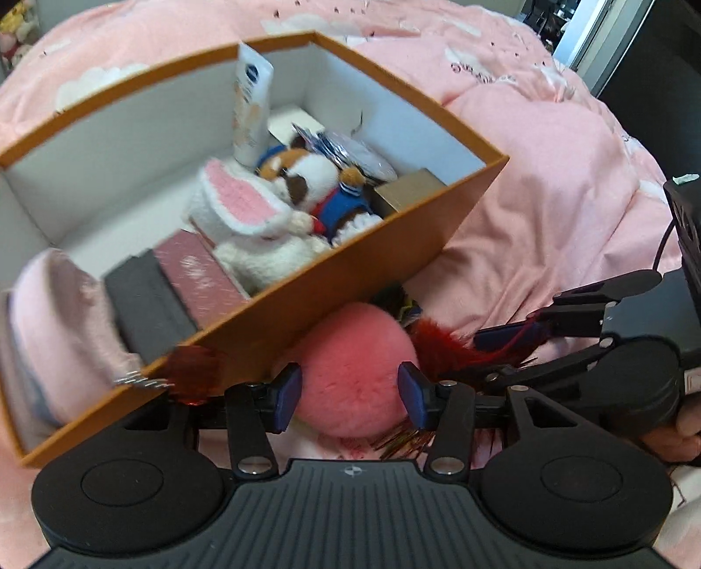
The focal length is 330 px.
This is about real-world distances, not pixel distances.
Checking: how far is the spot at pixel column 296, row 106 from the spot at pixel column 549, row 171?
The distance is about 25.0 cm.

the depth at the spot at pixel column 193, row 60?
Estimated at 18.4 cm.

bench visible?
no

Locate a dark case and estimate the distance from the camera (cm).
column 145, row 301, 12.9 cm

